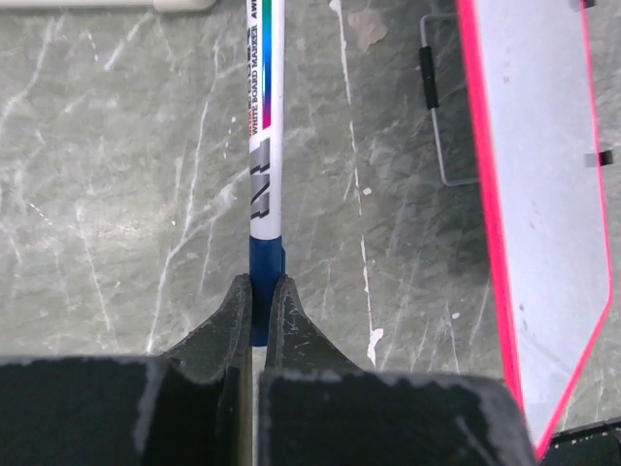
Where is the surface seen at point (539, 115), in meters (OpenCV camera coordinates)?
(0.134, -0.069, 0.251)

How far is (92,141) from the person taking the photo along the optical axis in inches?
12.03

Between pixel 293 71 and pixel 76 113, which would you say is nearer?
pixel 76 113

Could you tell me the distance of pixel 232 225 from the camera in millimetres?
335

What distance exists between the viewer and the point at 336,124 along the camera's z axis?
0.36m

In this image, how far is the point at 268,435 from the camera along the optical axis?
0.104 feet

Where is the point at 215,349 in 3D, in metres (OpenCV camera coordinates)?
(-0.019, 0.023, 0.083)

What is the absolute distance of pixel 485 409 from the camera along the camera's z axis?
1.34 inches

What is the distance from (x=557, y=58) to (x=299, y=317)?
0.980 feet

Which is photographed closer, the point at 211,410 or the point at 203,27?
the point at 211,410

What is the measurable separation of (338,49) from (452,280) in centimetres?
22.9

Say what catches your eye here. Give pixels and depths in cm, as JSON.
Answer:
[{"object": "marker", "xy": [266, 116], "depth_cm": 11.9}]

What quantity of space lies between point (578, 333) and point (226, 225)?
264 millimetres

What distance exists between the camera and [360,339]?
1.203 ft

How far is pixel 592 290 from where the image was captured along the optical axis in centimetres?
34.0

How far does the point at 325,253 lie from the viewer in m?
0.36

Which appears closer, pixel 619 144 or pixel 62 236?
pixel 62 236

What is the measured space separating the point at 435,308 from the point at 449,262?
44 millimetres
